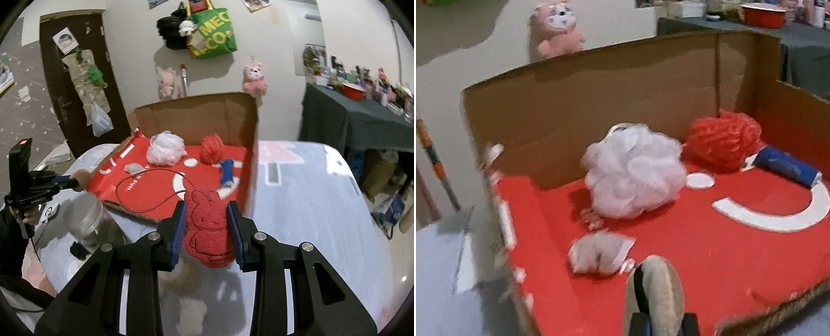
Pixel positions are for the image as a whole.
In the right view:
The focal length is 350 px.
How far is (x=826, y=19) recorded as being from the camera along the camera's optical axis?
49.54 inches

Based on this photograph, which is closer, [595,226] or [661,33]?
[595,226]

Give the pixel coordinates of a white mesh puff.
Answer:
(632, 170)

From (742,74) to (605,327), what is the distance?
1.142 feet

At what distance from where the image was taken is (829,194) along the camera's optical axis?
0.322 metres

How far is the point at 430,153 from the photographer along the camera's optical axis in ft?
3.333

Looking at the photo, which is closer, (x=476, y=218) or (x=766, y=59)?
(x=476, y=218)

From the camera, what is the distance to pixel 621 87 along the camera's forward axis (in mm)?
369

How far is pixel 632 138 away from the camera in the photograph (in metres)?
0.312

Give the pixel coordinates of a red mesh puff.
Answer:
(721,138)

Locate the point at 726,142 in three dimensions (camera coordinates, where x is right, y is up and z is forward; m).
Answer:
(0.108, 0.029, 0.360)

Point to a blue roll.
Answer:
[788,167]

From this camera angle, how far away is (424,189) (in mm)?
1199

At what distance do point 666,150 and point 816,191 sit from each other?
16.7 cm

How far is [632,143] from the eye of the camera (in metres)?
0.309

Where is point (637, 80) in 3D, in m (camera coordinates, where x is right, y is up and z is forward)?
(0.015, 0.095, 0.374)

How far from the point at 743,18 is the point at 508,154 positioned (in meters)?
1.146

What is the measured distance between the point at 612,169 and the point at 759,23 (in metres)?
1.096

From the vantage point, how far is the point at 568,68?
0.335 meters

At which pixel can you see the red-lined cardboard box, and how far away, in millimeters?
(776, 262), 250 millimeters

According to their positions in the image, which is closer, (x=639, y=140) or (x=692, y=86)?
(x=639, y=140)
